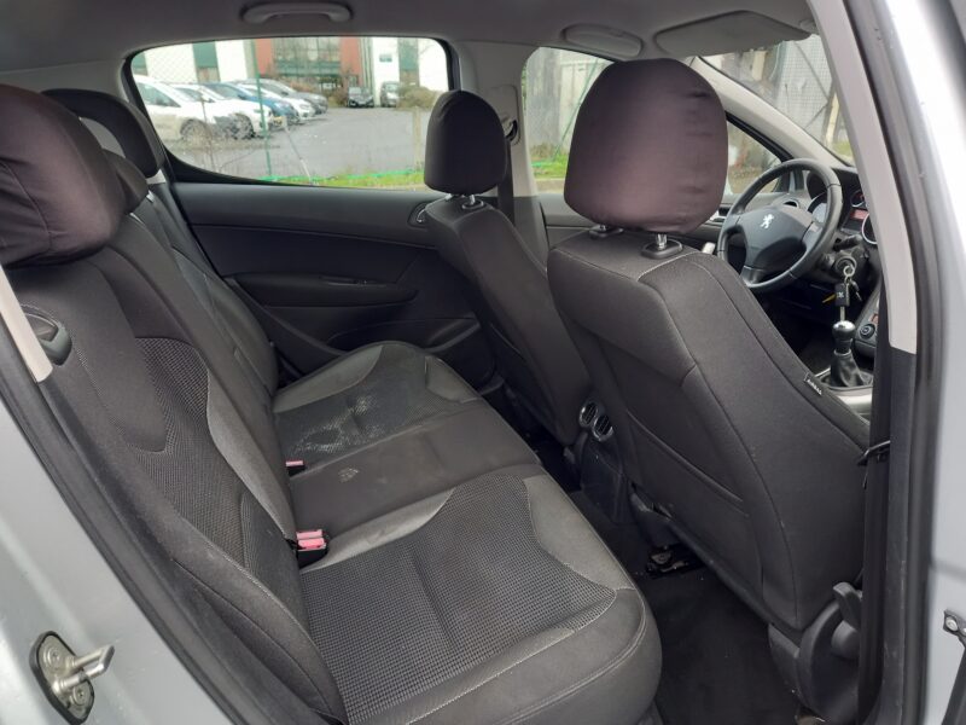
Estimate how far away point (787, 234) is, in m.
1.828
